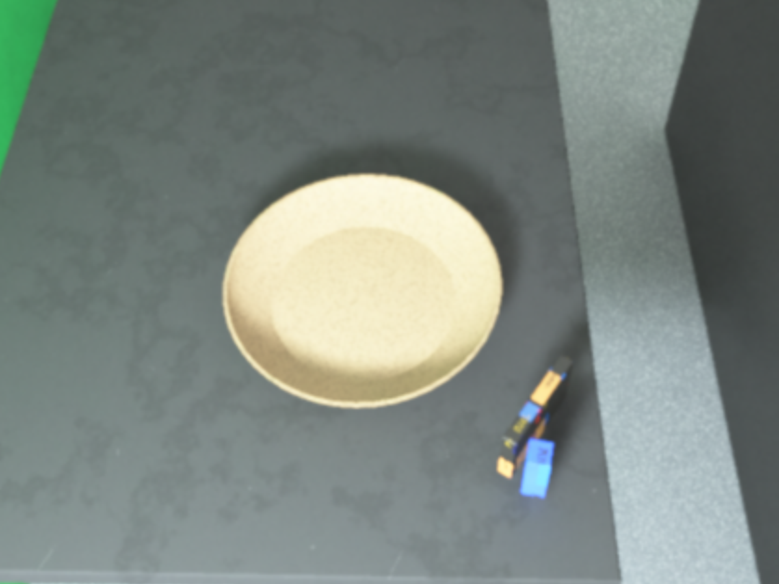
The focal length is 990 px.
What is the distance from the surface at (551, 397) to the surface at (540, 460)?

Approx. 0.06 meters

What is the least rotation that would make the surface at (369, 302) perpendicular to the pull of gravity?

Approx. 0 degrees

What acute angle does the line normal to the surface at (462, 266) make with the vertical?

Approx. 30 degrees

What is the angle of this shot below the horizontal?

Approx. 56 degrees

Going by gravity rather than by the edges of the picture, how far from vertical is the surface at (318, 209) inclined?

Approx. 54 degrees

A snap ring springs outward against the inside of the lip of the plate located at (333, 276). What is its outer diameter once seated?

Approx. 0.25 meters

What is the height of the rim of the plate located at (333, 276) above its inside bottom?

Approx. 0.03 meters

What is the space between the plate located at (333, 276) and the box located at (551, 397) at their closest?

Approx. 0.07 meters

